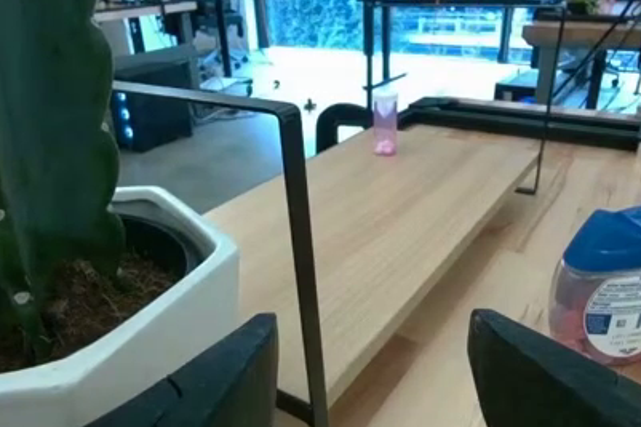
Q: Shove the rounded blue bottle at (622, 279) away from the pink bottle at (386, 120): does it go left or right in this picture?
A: right
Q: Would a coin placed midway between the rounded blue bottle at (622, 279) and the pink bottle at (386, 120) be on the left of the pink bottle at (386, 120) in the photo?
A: no
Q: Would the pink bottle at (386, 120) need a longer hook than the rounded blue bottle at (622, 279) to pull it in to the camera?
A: yes
